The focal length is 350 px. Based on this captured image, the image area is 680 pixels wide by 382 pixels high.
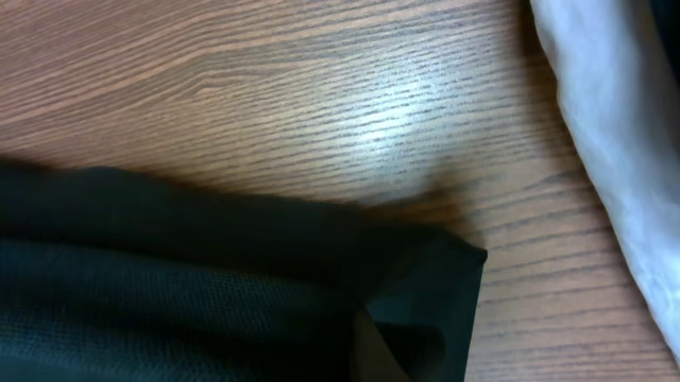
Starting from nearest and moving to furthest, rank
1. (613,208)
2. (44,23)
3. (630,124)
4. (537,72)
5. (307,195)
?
(630,124) → (613,208) → (537,72) → (307,195) → (44,23)

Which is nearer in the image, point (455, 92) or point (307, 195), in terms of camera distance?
point (455, 92)

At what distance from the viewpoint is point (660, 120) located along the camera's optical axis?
108mm

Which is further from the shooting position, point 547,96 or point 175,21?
point 175,21

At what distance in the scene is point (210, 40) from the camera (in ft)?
0.690

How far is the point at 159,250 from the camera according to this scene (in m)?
0.194

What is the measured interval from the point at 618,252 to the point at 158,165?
0.893 feet

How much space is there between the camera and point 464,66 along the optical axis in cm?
17.9

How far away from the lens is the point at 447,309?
17.9 centimetres

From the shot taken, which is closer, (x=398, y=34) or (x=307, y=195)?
(x=398, y=34)

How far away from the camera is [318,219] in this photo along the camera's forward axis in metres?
0.204

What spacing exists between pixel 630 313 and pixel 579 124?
114 mm

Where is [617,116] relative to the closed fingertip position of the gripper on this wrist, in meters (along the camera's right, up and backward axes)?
(0.096, 0.060, -0.022)

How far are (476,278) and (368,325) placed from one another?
136 millimetres

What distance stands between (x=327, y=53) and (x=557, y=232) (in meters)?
0.157

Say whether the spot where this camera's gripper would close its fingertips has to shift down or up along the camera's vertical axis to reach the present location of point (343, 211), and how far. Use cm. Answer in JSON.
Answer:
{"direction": "up", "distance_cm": 2.2}

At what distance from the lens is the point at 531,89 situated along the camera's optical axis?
173 millimetres

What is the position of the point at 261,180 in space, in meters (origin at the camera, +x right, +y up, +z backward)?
(-0.046, 0.005, -0.213)

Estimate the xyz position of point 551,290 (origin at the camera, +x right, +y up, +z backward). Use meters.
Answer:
(0.115, -0.054, -0.182)

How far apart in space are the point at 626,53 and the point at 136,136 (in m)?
0.257

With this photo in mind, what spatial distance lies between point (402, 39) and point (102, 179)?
0.697 ft

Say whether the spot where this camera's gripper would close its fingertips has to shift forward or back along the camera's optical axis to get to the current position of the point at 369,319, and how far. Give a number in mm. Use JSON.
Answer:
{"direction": "back", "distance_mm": 19}

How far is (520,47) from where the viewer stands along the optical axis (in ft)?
0.566

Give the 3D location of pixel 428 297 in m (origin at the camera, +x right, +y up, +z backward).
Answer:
(0.048, -0.056, -0.178)

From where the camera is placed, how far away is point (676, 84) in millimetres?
103

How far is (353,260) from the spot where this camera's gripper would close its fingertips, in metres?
0.094

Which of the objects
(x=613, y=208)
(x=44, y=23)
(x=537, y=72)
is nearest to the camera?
(x=613, y=208)
